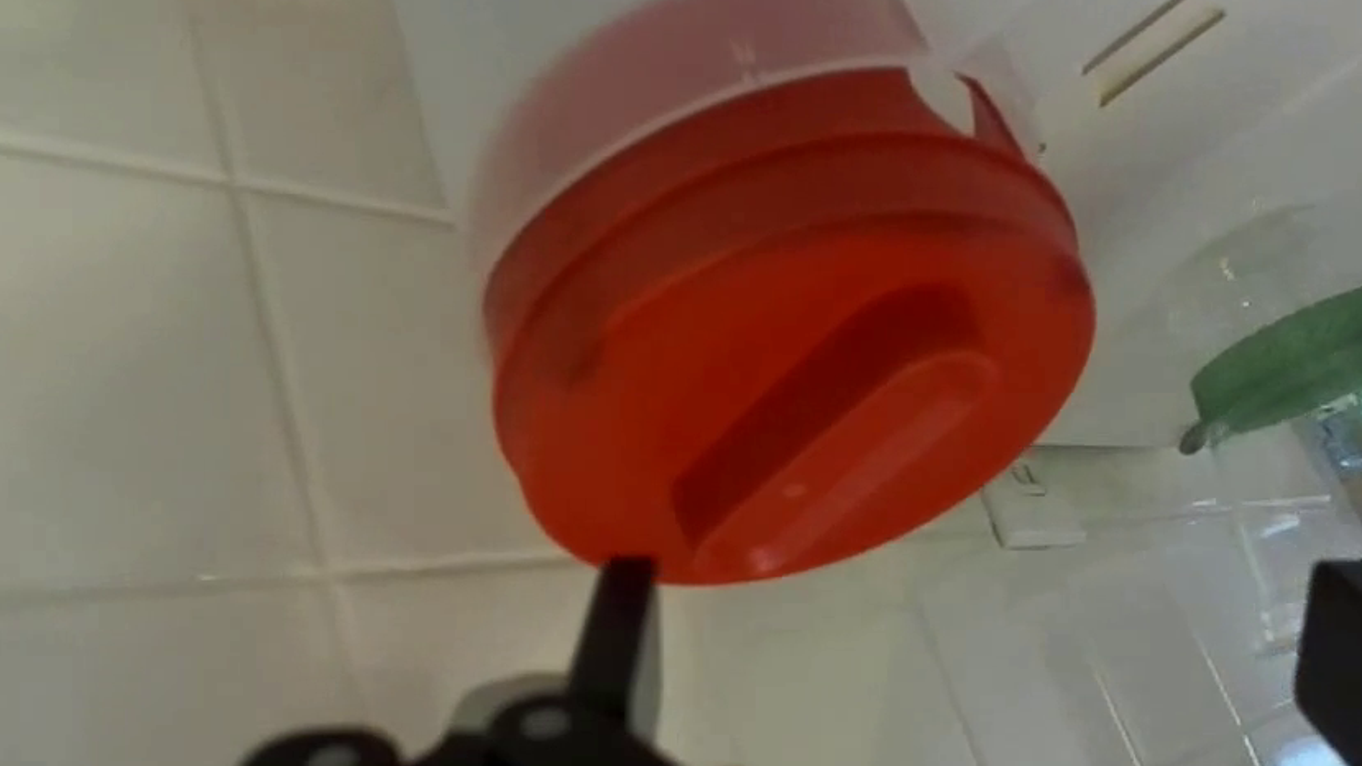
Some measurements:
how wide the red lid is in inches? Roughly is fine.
4
